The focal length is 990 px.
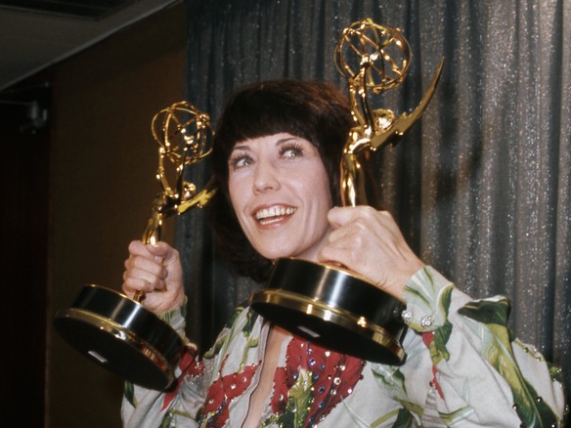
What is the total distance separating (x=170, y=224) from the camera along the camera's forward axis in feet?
11.9

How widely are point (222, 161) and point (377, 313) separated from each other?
694 mm

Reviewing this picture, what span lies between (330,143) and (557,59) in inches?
25.0

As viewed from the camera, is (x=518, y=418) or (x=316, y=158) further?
(x=316, y=158)

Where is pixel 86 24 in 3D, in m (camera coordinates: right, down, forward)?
(-0.78, -0.74, 3.88)

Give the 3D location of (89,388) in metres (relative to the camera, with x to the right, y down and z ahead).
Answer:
(-0.81, 0.72, 4.12)

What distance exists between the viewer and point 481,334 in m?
1.15

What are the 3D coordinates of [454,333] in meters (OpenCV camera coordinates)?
(0.20, 0.14, 1.16)

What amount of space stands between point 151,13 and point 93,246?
41.1 inches

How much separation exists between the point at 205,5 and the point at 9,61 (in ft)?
5.23

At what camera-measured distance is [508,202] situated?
2.05 metres

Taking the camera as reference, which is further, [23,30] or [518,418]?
[23,30]

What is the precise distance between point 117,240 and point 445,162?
205 cm

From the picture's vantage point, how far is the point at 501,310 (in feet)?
3.86

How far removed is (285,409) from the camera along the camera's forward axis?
1467 millimetres

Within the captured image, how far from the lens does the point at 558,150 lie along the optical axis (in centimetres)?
194

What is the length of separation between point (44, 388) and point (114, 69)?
5.31 feet

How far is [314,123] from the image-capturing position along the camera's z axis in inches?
61.6

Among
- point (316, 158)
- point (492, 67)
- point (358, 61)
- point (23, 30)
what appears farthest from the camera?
point (23, 30)

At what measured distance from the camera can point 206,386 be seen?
181 centimetres

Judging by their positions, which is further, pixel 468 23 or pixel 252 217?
pixel 468 23

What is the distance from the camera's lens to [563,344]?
189 cm

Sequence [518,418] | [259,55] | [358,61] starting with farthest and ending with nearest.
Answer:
[259,55], [358,61], [518,418]
